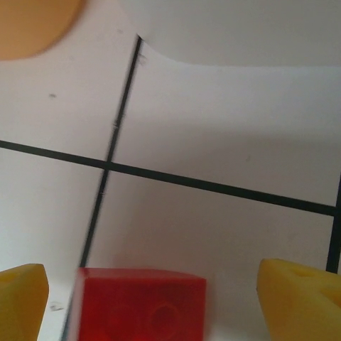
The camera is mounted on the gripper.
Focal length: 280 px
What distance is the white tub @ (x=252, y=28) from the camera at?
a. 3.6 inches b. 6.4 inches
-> a
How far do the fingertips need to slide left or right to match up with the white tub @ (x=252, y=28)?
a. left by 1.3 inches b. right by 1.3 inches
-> b
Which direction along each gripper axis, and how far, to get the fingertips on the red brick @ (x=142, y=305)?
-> left by 0.1 inches / down by 0.6 inches / forward by 0.0 inches
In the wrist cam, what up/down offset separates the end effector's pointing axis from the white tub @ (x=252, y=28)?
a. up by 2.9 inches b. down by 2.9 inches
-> a
